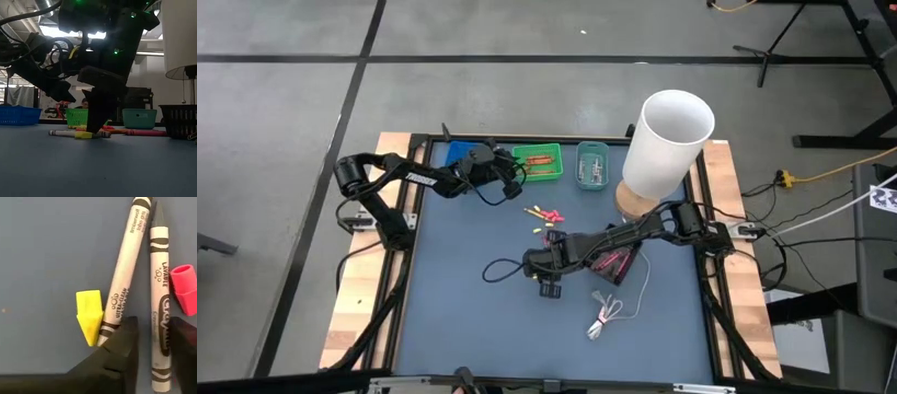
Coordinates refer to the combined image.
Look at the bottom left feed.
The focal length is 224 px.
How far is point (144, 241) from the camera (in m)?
0.103
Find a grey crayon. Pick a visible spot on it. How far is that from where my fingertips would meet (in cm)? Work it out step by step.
Where the fingertips would meet: pixel (152, 331), depth: about 10.9 cm
Grey crayon: pixel (160, 301), depth: about 10.0 cm
Ahead = object depth - fingertip depth = 10.0 - 10.9 = -0.9 cm
Right of the fingertips: about 0.2 cm
Down from the fingertips: about -1.5 cm
Distance = sqrt(ahead^2 + right^2 + down^2) = sqrt((-0.9)^2 + 0.2^2 + (-1.5)^2) = 1.8 cm
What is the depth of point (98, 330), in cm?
9.9
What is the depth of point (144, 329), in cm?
10.5
